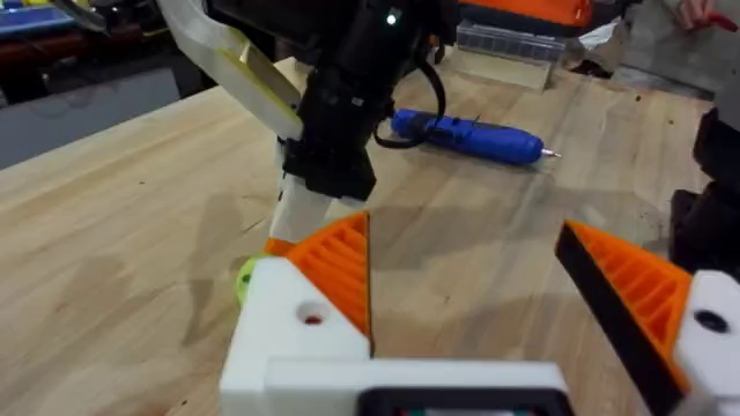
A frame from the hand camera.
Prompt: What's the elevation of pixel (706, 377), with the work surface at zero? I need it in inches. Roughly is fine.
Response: ~9 inches

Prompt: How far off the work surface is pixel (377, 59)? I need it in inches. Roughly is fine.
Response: ~8 inches

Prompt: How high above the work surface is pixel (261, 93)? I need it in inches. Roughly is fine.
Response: ~7 inches

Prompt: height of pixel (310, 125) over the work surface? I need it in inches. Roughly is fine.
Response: ~6 inches

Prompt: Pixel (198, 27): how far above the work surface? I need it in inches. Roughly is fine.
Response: ~9 inches

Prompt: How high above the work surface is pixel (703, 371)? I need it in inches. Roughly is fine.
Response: ~9 inches

